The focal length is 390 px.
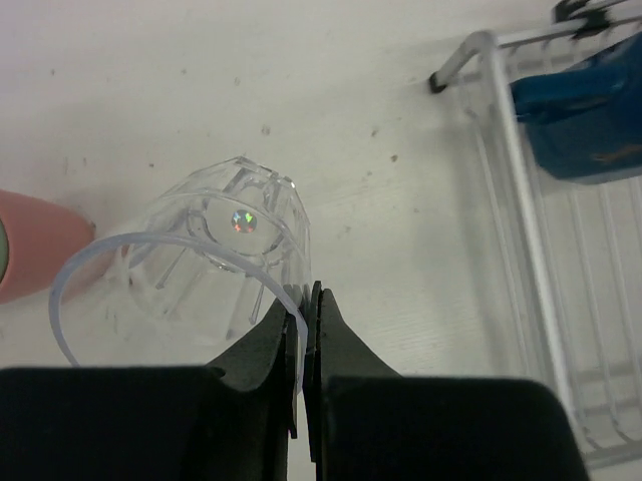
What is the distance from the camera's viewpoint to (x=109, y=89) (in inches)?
12.48

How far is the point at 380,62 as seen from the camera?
32.1 cm

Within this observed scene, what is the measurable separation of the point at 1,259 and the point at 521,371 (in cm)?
38.1

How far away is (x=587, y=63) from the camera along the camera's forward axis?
223mm

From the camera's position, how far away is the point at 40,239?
24.3cm

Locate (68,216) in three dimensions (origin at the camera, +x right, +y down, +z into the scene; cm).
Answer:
(-19.4, -2.0, 29.1)

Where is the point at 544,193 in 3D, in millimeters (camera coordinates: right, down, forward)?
(184, -42, 328)

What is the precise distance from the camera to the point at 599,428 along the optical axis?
0.34 meters

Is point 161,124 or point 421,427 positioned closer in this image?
point 421,427

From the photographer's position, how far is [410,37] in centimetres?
32.0

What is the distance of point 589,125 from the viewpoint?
222 mm

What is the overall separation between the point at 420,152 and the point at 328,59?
0.354 ft

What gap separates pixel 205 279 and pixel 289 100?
173mm

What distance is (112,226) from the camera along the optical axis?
322 mm

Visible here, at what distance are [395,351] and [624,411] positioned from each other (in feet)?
0.69

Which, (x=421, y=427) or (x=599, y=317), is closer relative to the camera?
(x=421, y=427)

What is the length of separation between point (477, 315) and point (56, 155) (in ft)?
1.23

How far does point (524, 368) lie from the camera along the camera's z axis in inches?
13.18

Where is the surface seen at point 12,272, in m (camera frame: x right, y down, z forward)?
(-0.179, 0.016, 0.220)

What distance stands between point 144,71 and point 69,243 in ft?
0.49

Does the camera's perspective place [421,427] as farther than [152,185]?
No
